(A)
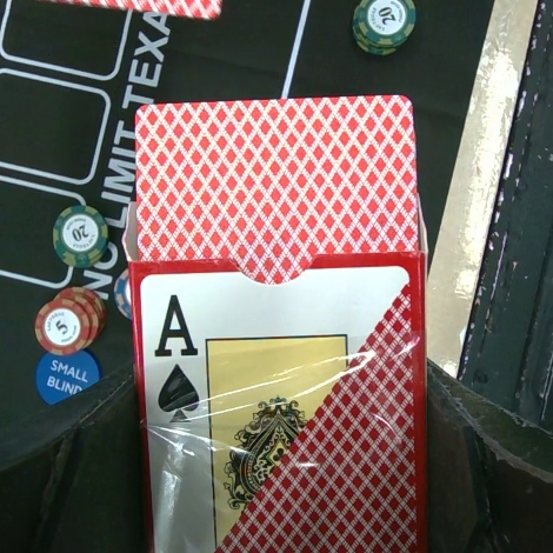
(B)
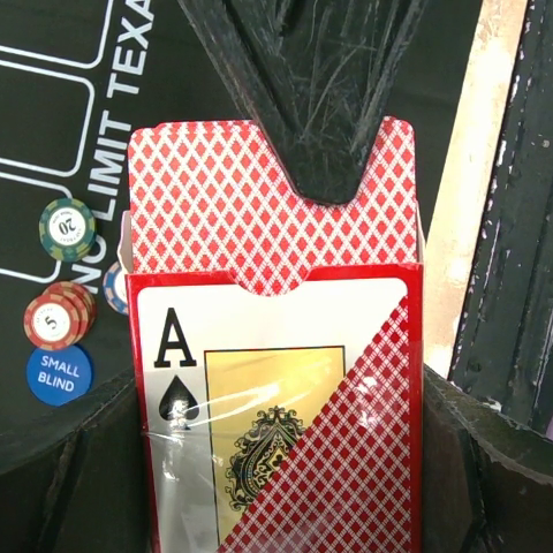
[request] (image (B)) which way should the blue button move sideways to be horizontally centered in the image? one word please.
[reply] Right
